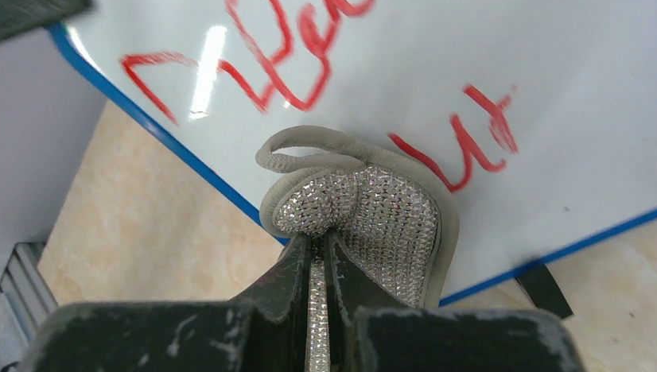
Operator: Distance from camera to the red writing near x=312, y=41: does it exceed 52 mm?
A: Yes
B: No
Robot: A
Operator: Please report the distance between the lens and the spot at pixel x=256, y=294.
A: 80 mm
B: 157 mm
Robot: A
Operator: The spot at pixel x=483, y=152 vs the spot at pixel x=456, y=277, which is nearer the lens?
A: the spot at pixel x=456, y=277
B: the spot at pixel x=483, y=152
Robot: B
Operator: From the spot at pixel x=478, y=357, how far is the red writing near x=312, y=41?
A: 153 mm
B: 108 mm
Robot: B
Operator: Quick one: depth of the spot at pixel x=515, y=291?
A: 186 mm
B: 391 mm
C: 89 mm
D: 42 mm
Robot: A
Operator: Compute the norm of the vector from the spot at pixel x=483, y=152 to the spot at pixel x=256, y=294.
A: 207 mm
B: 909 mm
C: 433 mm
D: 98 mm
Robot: D
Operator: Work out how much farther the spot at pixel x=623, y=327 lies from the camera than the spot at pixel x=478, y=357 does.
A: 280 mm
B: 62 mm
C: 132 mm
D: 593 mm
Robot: C
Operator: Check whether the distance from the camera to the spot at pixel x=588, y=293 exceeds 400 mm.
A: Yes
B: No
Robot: B
